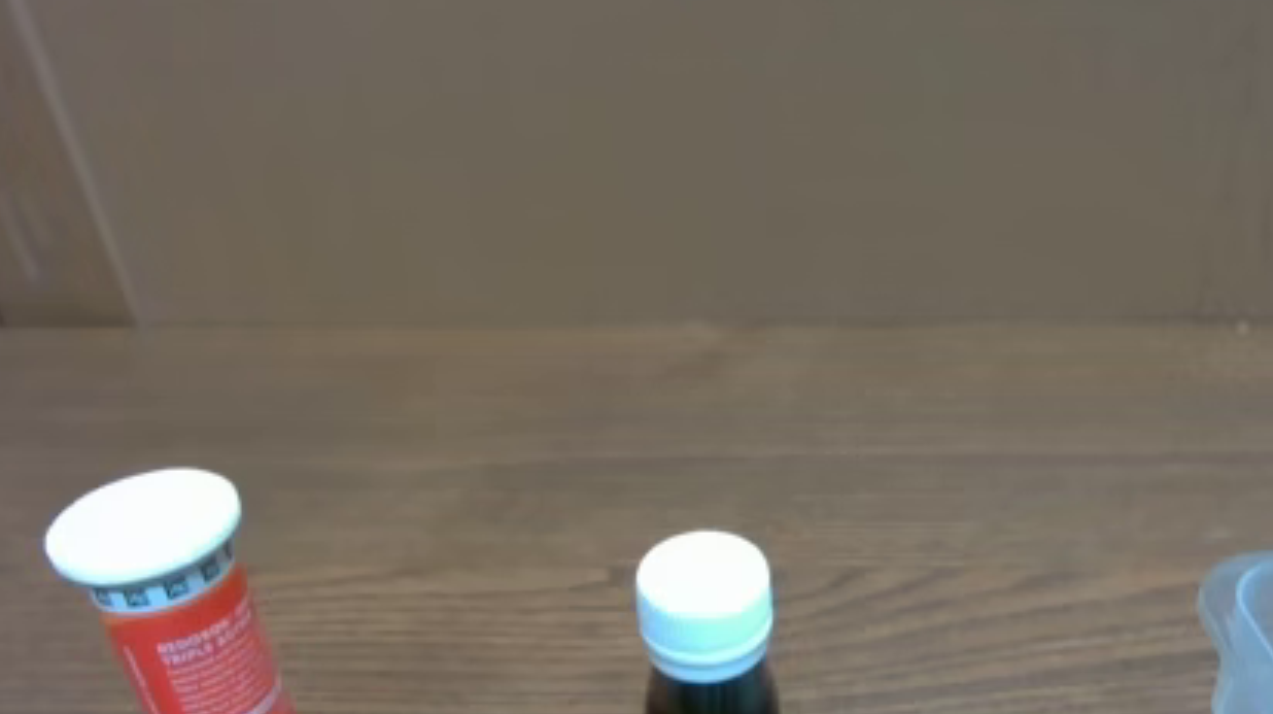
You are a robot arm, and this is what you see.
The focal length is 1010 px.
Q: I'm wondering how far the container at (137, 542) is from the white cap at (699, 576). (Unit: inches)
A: 4.4 in
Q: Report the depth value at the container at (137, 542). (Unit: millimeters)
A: 194 mm
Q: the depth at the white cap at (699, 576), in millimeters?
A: 217 mm
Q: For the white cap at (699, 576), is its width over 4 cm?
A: No
